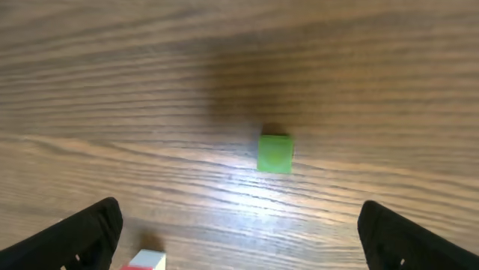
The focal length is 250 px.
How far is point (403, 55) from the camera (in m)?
0.203
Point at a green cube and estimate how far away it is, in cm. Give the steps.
Position in the image: (275, 145)
Edges: (273, 172), (276, 136)
Apparent size = √((276 − 273)² + (172 − 136)²) = 36 px
True size ≈ 3.0 cm
Depth = focal length × true size ÷ apparent size = 250 × 3.0 ÷ 36 = 20.8 cm
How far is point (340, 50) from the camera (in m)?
0.210
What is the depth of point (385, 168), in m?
0.211
